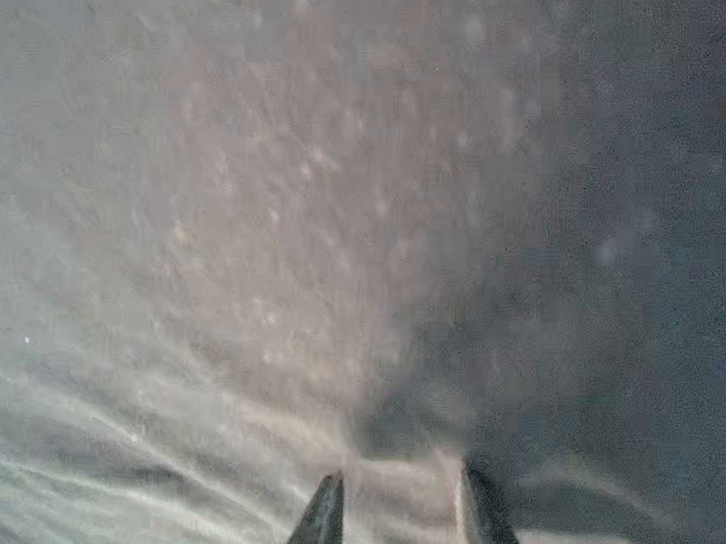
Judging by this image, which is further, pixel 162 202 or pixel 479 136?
pixel 162 202

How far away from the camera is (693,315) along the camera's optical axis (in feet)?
0.20

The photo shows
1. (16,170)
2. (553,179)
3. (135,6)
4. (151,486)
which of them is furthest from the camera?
(151,486)

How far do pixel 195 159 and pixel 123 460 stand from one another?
0.13 m

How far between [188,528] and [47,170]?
129 millimetres

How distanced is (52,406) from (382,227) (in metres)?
0.17

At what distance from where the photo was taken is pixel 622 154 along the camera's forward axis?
0.06m

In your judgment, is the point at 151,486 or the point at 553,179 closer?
the point at 553,179

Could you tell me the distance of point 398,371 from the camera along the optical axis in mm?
89

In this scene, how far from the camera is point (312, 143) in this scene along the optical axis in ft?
0.26

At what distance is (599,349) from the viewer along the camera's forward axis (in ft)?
0.23

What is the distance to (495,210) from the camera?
2.70 inches

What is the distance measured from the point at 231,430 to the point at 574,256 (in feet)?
0.35

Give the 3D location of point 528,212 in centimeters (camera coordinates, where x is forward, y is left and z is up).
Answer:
(6.6, -2.9, 1.0)

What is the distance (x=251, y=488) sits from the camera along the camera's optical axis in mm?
131

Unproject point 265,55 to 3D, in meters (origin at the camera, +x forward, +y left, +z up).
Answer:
(0.077, 0.018, 0.038)

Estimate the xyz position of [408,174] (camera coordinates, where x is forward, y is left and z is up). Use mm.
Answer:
(73, -9, 17)

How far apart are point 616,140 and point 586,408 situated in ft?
0.16

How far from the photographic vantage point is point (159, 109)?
0.09 meters

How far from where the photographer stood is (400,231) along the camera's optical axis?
0.255ft

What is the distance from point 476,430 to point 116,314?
0.362 feet

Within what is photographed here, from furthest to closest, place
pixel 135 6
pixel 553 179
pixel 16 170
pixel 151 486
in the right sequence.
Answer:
pixel 151 486, pixel 16 170, pixel 135 6, pixel 553 179

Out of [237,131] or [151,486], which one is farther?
[151,486]
